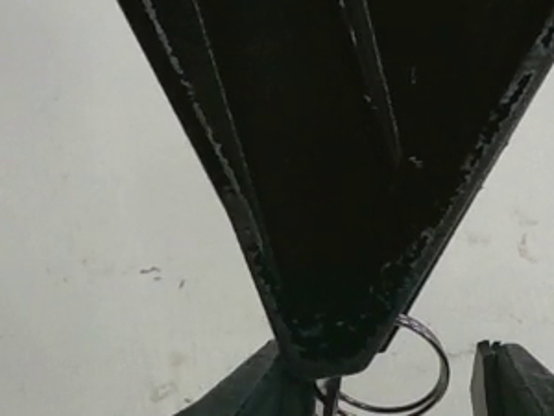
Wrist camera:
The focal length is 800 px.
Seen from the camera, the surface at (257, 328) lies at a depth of 38.6 centimetres.
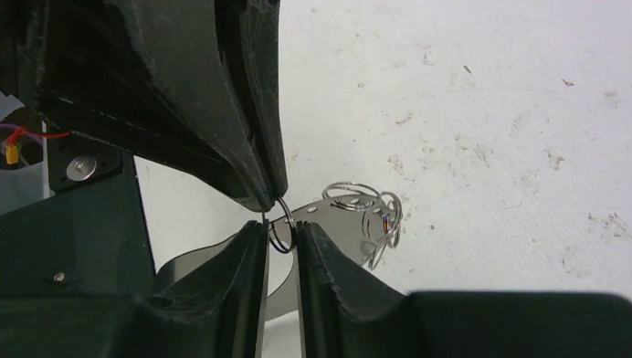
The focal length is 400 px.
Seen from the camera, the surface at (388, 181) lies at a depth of 35.0 centimetres.
